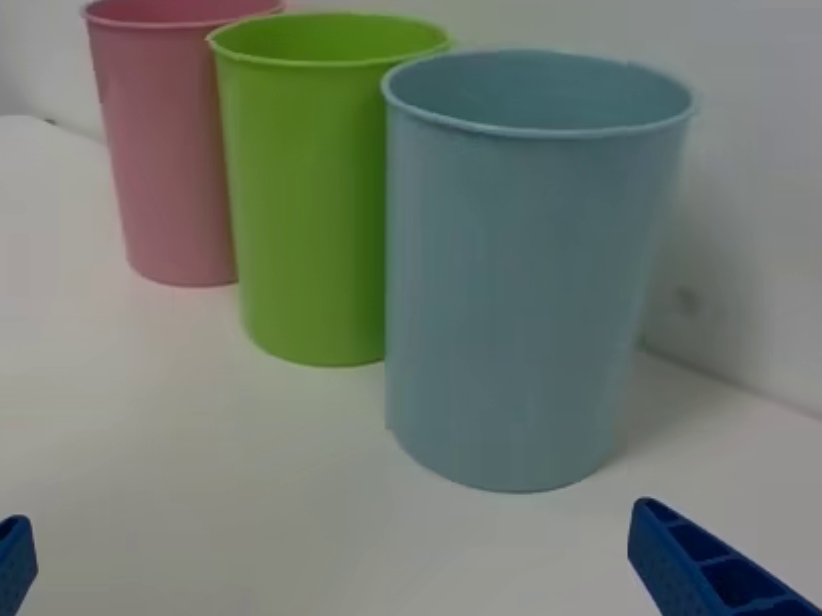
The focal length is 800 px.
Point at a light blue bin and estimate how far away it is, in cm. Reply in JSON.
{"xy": [523, 229], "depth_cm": 38.1}
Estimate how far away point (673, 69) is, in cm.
51.1
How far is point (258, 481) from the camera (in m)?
0.478
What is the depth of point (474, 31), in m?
0.594
